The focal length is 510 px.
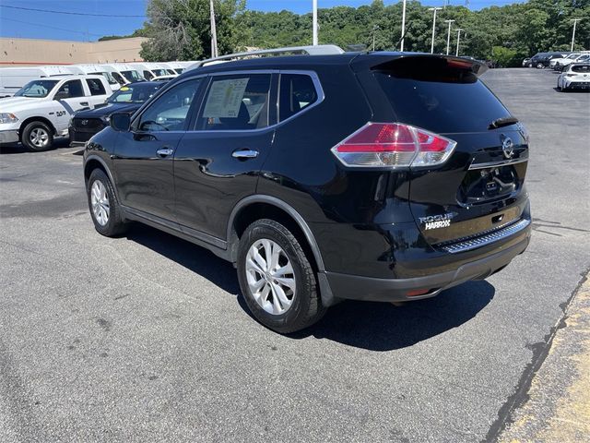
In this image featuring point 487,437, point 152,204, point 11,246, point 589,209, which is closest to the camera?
point 487,437

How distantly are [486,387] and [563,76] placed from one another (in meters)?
33.3

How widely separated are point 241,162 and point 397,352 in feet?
5.60

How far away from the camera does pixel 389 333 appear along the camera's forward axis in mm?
3684

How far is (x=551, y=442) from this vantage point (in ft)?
8.34

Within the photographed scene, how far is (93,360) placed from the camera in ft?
10.9

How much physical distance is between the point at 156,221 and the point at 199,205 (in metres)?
0.89

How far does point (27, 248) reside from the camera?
5.65m

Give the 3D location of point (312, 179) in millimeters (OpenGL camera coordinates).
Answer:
(106, 260, -3152)

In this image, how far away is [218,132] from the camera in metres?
3.99

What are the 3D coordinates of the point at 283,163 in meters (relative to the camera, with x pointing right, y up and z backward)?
(-0.08, 0.38, -3.34)

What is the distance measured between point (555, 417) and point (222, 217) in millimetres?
2539

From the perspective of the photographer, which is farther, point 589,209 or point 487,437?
point 589,209

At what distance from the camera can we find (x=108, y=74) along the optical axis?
20953 mm

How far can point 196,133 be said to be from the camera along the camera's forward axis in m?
4.20

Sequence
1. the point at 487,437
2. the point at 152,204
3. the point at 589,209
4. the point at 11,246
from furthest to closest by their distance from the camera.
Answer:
1. the point at 589,209
2. the point at 11,246
3. the point at 152,204
4. the point at 487,437

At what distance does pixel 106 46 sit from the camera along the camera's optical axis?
254 feet

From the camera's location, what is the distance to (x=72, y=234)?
6145 millimetres

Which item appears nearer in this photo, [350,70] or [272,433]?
[272,433]

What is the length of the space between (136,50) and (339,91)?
78.8m

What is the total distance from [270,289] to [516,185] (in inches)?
73.9

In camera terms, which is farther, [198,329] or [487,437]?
[198,329]

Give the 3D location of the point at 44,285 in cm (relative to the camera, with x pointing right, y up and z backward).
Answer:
(-225, -58, -457)
